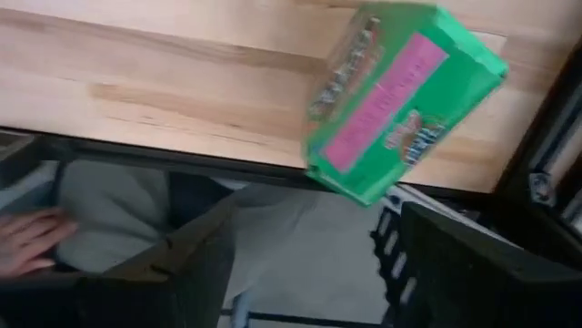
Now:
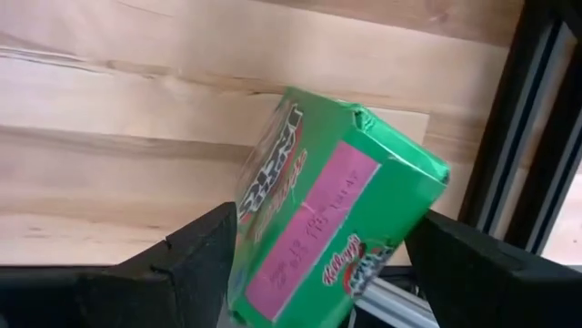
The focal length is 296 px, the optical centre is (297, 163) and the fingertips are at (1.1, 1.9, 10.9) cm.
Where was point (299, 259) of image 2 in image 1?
[369, 127]
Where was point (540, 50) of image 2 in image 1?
out of view
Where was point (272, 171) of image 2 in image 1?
[347, 70]
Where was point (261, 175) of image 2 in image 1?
[336, 75]
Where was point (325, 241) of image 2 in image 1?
[391, 113]
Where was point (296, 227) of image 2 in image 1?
[369, 102]
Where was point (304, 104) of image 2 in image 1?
[380, 12]
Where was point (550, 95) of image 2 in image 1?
out of view
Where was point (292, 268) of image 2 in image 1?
[362, 133]
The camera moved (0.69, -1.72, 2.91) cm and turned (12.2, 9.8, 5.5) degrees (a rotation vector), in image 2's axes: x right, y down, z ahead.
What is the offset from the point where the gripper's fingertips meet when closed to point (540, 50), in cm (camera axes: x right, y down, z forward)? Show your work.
In image 1: out of view, so can't triangulate
Depth ≈ 19.2 cm
Right of the camera ≈ 16.0 cm
Down from the camera ≈ -7.4 cm
From the fingertips = (right, down, depth) - fingertips = (16.0, -7.4, 19.2) - (1.1, 1.9, 10.9) = (14.9, -9.3, 8.3) cm
Is that point where the fingertips would close? no
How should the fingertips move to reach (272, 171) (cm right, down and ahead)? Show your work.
In image 1: (347, 70)
Lens distortion: small
Without the rotation = (347, 70) rotated by (-12.2, -9.8, -5.5) degrees = (289, 135)
Disparity in y = 135 - 171 = -36 px
Pixels from centre = 135 - 163 = -28 px
Depth = (focal length * move down - pixels from centre * move ahead) / disparity = (296 * (-1.72) - (-28) * 2.91) / (-36) = (-509.12 - (-81.48)) / (-36) = -427.64 / (-36) = 11.9 cm
Right of the camera = (x - centre x) * depth / focal length = (272 - 297) * 11.9 / 296 = -1.0 cm
Down from the camera = (y - centre y) * depth / focal length = (171 - 163) * 11.9 / 296 = 0.3 cm
From the fingertips = (right, down, depth) - fingertips = (-1.0, 0.3, 11.9) - (1.1, 1.9, 10.9) = (-2.1, -1.6, 1.0) cm
Is that point where the fingertips would close? maybe
